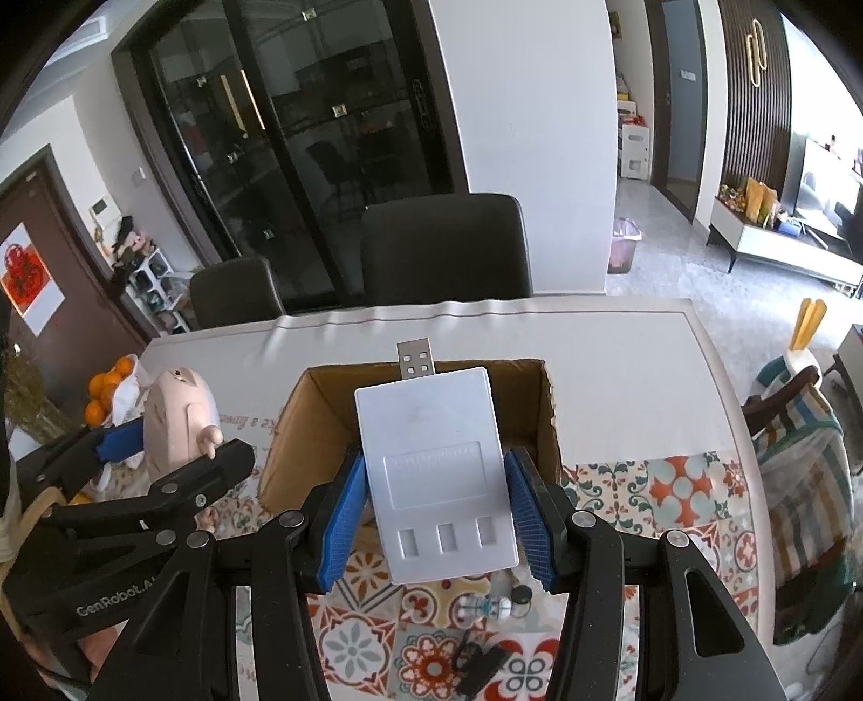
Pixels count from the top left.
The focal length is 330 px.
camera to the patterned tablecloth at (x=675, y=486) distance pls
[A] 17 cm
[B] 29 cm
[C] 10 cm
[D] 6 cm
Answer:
B
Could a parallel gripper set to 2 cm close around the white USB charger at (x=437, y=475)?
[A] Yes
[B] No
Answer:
B
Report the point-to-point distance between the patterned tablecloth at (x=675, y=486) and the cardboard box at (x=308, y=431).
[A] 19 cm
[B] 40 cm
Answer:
B
